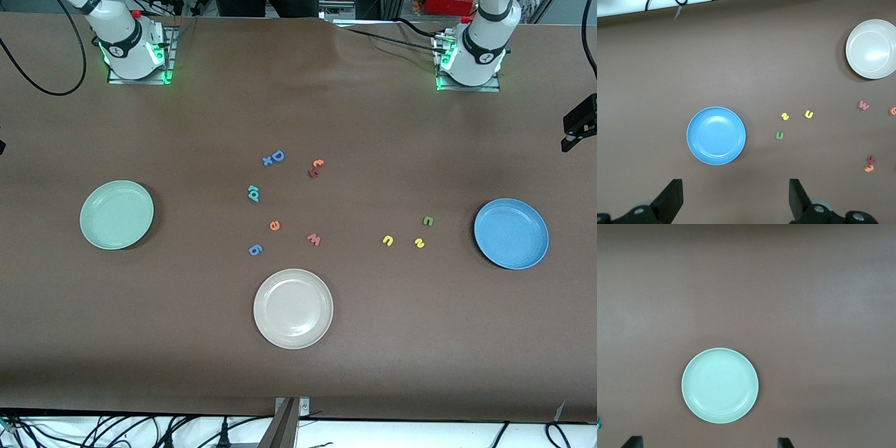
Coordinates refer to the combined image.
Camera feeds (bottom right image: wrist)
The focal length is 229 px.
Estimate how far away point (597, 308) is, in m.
0.60
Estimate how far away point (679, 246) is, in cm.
58.6
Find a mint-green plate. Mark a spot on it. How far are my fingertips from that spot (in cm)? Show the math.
Where the fingertips would meet: at (712, 442), depth ≈ 16.4 cm
Mint-green plate: at (721, 386), depth ≈ 61.0 cm
Ahead = object depth - fingertip depth = 61.0 - 16.4 = 44.6 cm
Right of the fingertips ≈ -0.7 cm
Down from the fingertips ≈ 1.1 cm
Straight-line distance = sqrt(ahead^2 + right^2 + down^2) = sqrt(44.6^2 + (-0.7)^2 + 1.1^2) = 44.6 cm
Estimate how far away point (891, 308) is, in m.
0.58
